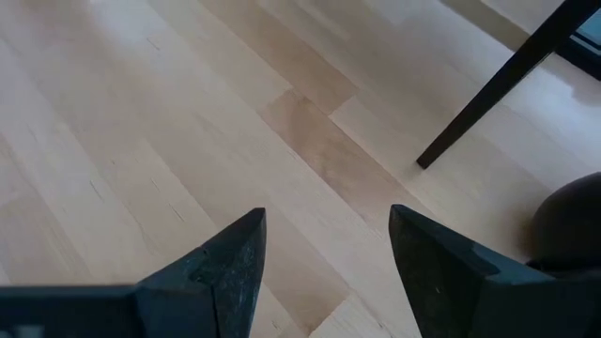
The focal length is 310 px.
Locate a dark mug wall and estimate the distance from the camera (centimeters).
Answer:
(573, 221), 19.7 centimeters

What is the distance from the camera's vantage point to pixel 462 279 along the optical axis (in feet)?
0.22

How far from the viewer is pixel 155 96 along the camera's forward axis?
0.978ft

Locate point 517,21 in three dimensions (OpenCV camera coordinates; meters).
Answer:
(0.103, -0.070, 0.143)

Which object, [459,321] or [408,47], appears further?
[408,47]

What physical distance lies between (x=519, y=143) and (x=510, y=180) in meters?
0.04

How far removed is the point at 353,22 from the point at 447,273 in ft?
1.08

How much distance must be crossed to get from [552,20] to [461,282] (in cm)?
13.3

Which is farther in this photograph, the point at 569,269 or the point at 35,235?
the point at 35,235

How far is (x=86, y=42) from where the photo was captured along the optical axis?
0.32 m

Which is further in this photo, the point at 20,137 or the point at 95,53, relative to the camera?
the point at 95,53

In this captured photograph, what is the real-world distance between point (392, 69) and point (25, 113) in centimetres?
36.1

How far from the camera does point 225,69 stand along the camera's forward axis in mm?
312

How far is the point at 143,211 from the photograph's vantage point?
0.833 ft

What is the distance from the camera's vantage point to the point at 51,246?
0.24 meters

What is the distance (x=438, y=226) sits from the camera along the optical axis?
0.284 feet

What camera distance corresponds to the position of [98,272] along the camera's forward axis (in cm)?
23.5

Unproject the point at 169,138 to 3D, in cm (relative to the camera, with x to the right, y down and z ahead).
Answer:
(-12.1, -2.9, 28.0)
